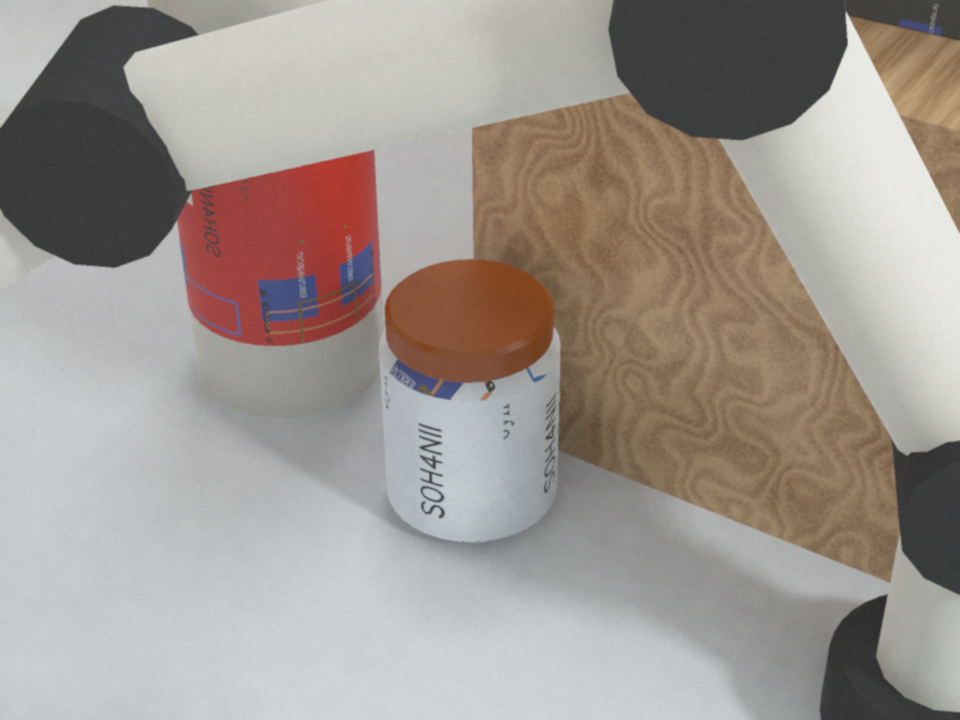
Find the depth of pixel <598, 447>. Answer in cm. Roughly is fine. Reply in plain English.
The camera is 73 cm from pixel <598, 447>.
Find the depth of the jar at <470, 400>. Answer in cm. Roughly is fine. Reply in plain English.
The camera is 64 cm from the jar at <470, 400>.
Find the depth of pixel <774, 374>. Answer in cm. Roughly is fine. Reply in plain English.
The camera is 65 cm from pixel <774, 374>.
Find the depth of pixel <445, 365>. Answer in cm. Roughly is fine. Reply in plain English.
The camera is 64 cm from pixel <445, 365>.
